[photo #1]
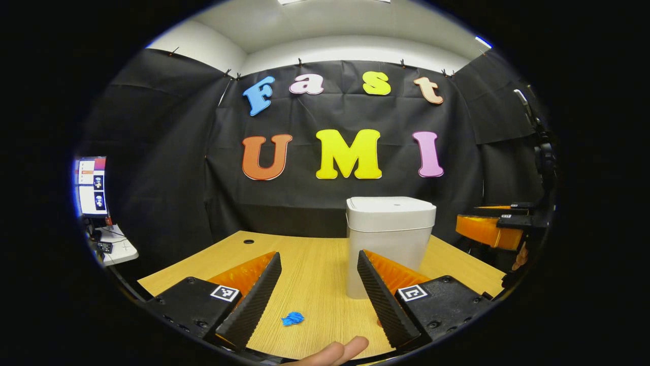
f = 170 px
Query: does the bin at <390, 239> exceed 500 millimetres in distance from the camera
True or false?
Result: false
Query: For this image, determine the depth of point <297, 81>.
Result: 834 millimetres
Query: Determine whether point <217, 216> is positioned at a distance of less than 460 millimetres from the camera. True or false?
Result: false
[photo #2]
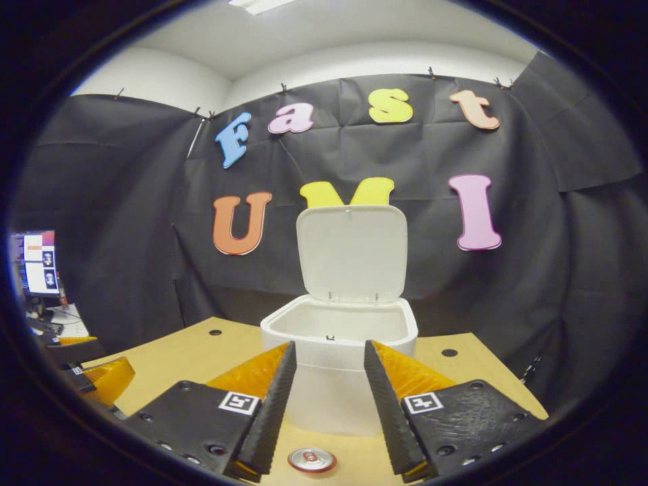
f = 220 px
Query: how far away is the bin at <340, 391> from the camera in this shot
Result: 214 millimetres
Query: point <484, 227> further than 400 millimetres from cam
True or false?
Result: true
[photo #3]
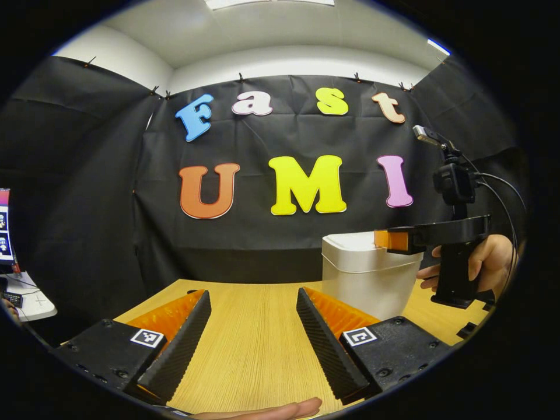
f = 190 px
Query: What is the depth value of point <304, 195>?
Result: 824 millimetres
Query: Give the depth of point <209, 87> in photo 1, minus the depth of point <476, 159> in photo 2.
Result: 94 millimetres
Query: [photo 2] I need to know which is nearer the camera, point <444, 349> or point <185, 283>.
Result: point <444, 349>
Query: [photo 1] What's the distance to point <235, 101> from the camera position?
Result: 836 millimetres
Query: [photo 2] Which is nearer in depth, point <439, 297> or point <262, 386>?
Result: point <262, 386>
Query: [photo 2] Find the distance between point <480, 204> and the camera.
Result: 585 millimetres
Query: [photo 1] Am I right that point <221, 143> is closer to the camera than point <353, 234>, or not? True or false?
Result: false
